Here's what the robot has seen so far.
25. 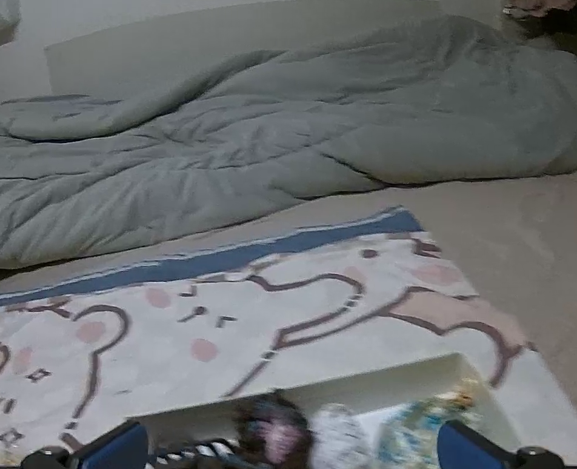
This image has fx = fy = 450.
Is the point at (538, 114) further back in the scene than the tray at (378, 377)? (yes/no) yes
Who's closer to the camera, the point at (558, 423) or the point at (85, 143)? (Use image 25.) the point at (558, 423)
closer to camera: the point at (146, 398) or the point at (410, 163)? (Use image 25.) the point at (146, 398)
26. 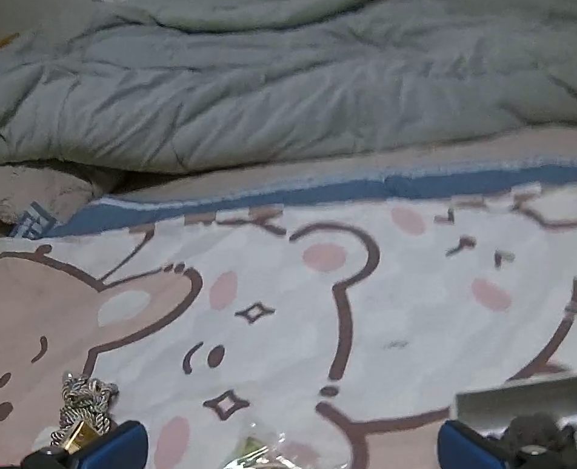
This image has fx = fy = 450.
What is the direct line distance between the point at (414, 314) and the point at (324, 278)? 9.5 centimeters
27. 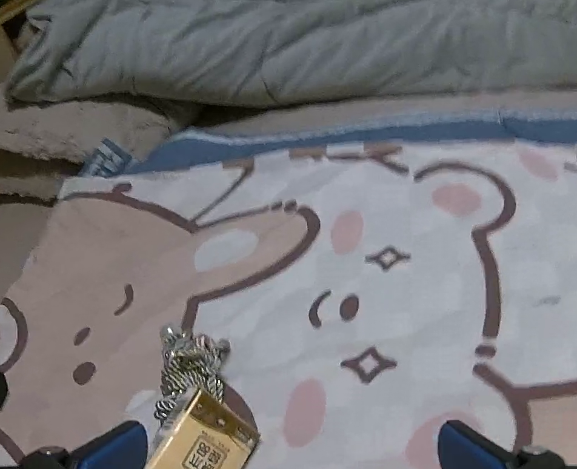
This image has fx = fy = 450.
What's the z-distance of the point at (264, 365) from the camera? 31.8 centimeters
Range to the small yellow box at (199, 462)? 23.9 centimeters
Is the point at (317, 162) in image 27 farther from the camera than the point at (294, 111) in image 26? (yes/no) no
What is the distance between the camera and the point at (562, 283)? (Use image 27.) 30.0 centimeters
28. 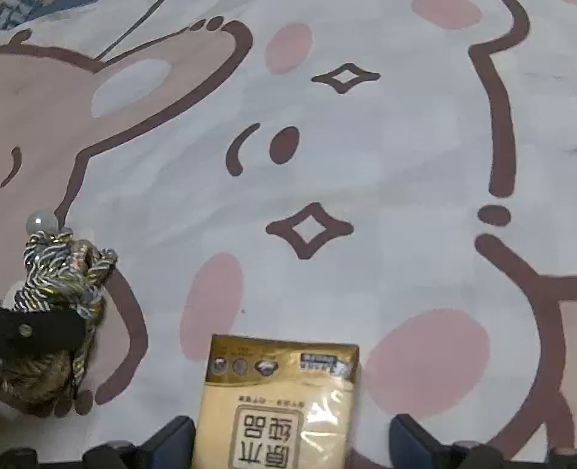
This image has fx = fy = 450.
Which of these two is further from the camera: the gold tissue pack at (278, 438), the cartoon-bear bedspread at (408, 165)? the cartoon-bear bedspread
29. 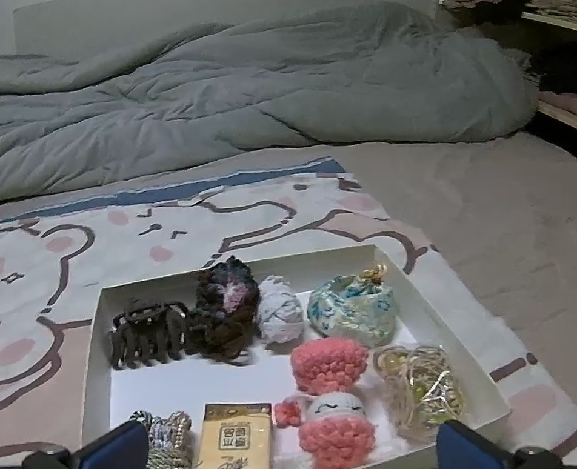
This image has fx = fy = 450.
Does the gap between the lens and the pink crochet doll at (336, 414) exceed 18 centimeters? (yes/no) yes
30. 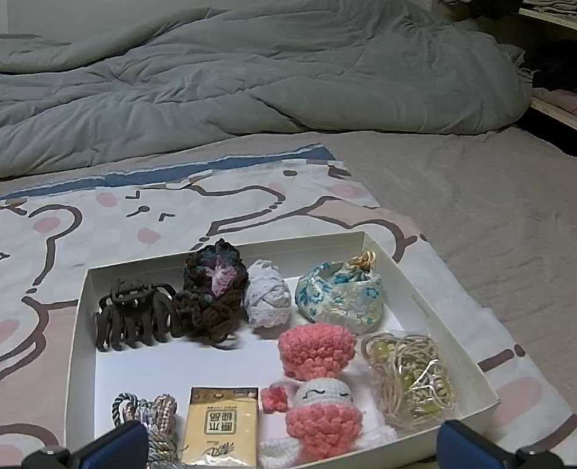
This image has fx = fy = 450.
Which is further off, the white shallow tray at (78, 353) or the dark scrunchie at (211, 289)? the dark scrunchie
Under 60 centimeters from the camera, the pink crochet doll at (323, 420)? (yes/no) yes
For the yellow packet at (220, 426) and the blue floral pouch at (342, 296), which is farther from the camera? the blue floral pouch
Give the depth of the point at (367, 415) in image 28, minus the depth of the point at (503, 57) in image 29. -91.4 centimeters
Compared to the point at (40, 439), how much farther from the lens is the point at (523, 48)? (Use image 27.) 23.0 centimeters
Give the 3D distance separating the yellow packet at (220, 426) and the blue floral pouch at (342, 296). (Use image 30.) 18.6 centimeters
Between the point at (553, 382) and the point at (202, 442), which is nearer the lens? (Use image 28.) the point at (202, 442)
